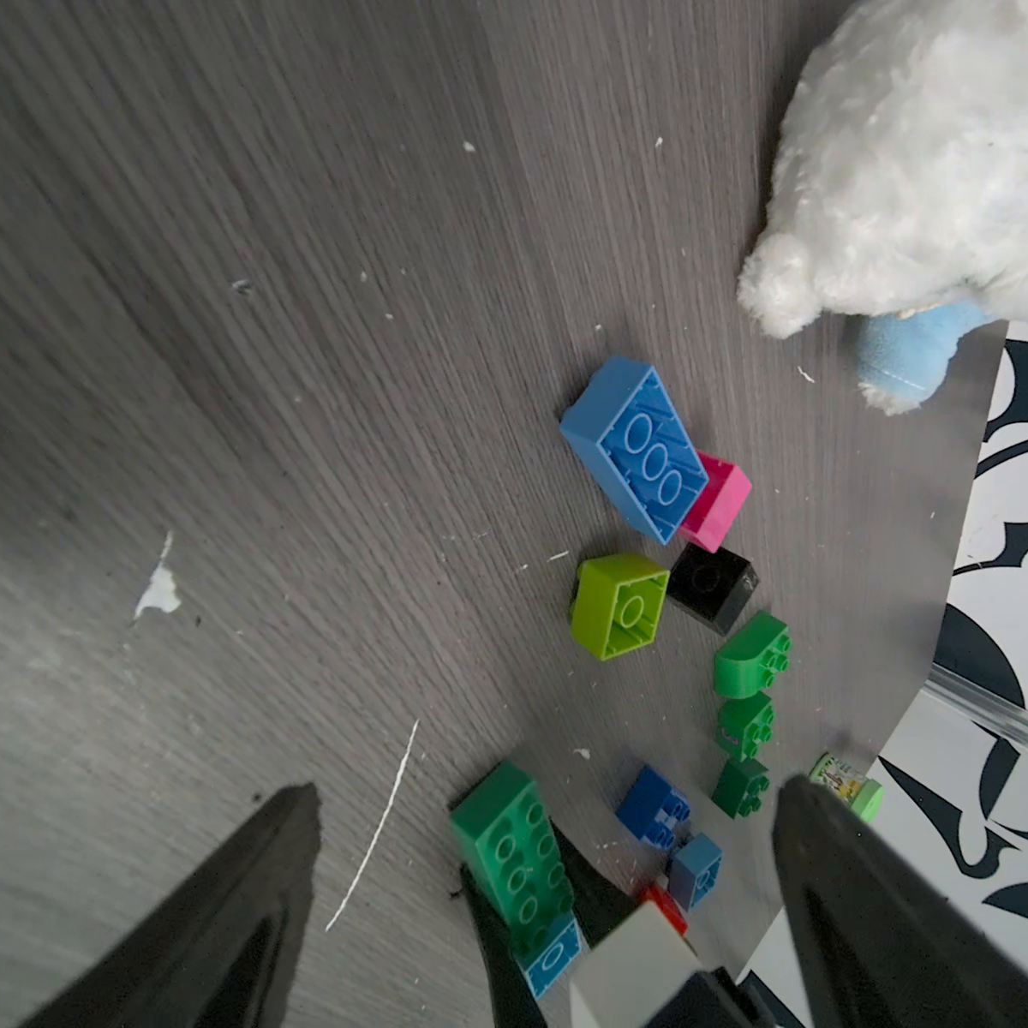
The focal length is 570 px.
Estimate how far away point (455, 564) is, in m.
0.19
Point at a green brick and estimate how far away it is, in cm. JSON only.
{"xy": [500, 819], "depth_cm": 22.0}
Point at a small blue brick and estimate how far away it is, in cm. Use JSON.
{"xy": [620, 426], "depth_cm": 18.9}
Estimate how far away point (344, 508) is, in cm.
15.7
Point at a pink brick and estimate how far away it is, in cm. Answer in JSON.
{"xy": [706, 526], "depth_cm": 22.5}
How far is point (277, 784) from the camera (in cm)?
17.2
